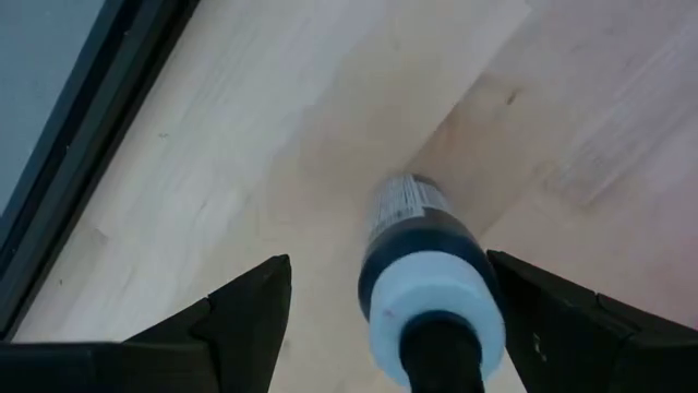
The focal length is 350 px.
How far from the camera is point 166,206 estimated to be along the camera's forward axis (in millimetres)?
181

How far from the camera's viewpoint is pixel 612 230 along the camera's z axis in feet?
0.514

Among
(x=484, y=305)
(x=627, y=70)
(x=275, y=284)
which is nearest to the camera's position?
(x=484, y=305)

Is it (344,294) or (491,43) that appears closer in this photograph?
(491,43)

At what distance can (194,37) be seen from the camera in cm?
15.8

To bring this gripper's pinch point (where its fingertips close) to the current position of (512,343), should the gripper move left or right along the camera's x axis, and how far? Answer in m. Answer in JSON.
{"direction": "right", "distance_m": 0.031}

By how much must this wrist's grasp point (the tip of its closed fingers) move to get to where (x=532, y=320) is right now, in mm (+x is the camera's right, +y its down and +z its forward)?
(32, 9, -29)

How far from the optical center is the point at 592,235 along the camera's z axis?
158 millimetres

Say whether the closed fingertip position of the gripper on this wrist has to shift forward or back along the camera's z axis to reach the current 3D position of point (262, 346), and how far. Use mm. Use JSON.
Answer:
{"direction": "back", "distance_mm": 30}

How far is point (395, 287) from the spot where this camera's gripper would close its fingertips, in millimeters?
41

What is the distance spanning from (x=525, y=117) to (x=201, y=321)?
0.468 ft

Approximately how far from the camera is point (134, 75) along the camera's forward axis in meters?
0.156

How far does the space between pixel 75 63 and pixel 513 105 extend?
190 mm

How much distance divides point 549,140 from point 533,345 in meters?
0.100

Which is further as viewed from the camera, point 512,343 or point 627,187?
point 627,187

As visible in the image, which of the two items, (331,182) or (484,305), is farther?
(331,182)

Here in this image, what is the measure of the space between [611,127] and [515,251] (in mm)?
66

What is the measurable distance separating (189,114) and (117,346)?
0.490 ft

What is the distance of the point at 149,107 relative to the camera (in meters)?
0.168

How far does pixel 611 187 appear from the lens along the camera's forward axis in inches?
5.96

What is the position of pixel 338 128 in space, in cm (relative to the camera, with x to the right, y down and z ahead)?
(-0.6, -3.2, 16.0)

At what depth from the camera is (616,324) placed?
0.061m

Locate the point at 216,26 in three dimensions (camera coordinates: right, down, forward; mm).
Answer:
(-60, -76, 155)

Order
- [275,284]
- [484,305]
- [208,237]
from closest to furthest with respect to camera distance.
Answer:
[484,305], [275,284], [208,237]

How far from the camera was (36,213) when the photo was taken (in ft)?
0.573

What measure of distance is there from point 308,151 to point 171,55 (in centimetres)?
7.6

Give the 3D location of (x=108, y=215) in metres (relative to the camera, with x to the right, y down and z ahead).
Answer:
(-0.130, 0.008, 0.186)
